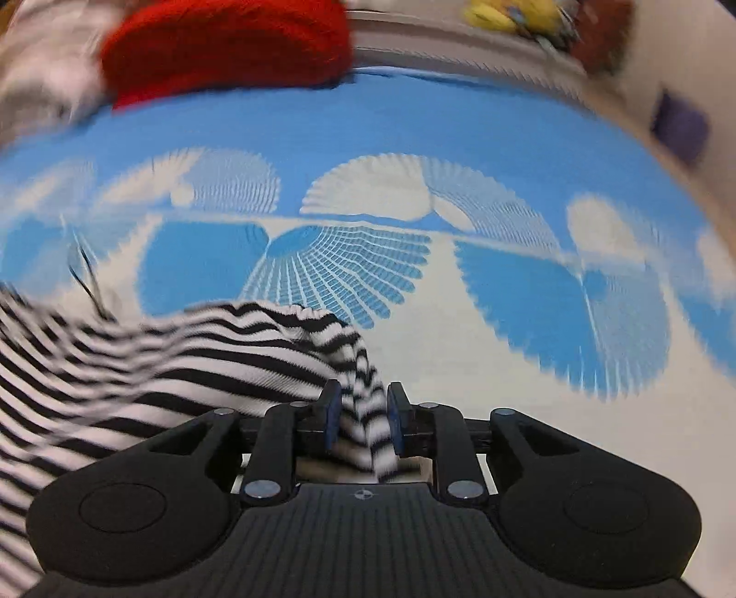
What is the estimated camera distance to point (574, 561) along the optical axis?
1.36 inches

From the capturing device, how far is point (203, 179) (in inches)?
14.67

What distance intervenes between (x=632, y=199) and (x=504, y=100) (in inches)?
15.74

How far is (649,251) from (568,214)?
141 mm

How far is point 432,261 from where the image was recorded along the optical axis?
302mm

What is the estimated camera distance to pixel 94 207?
339 millimetres

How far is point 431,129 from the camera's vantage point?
0.492 meters

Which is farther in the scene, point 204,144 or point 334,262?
point 204,144

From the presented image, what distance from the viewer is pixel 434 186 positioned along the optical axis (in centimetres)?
37.9

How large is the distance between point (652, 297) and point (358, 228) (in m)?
0.347

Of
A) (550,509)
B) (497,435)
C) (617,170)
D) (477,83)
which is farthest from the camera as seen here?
(477,83)

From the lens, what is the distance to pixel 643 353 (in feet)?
0.824

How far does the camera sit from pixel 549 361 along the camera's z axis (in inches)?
9.58

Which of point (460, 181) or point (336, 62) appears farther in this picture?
point (336, 62)

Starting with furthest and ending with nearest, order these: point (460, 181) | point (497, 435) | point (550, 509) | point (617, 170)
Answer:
point (617, 170)
point (460, 181)
point (497, 435)
point (550, 509)

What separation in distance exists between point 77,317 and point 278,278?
0.677ft

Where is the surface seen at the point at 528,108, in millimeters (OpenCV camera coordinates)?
(380, -478, 640)

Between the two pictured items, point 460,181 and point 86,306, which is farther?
point 460,181

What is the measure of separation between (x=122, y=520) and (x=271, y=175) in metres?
0.400

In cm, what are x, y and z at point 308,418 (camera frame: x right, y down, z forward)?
(-1.7, 3.1, 9.5)

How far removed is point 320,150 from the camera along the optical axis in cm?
42.3

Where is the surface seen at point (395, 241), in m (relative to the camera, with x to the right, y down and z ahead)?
(0.027, -0.065, 0.315)

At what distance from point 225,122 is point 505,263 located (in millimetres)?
502
